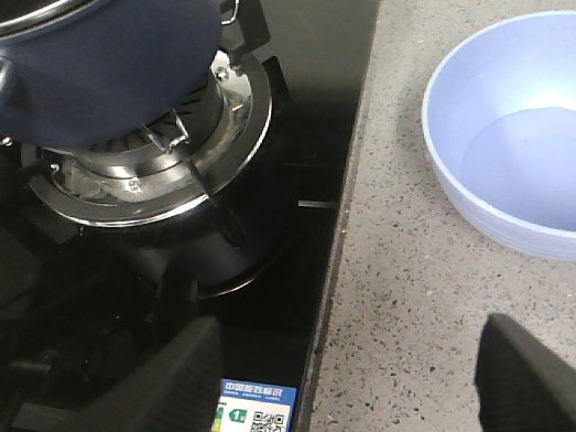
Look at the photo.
Input: Which way along the image's horizontal axis does the light blue bowl at (564, 117) need to go to meet the pot at (104, 47)? Reply with left or right.
Output: left
Input: Tell me whether the pot at (104, 47) needs to go down or up in the image to reach the light blue bowl at (564, 117).
Output: down
